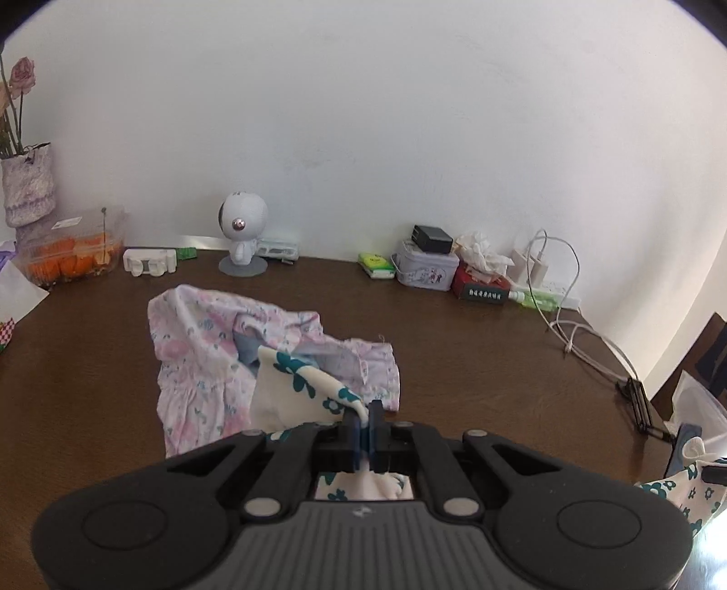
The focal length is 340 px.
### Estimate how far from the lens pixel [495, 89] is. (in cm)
46.0 cm

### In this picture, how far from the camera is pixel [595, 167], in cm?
54.6 cm

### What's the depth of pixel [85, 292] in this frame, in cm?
41.3 cm

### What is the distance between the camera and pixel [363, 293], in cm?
55.3 cm

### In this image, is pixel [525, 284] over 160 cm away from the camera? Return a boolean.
false

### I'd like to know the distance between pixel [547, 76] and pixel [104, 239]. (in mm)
866 mm

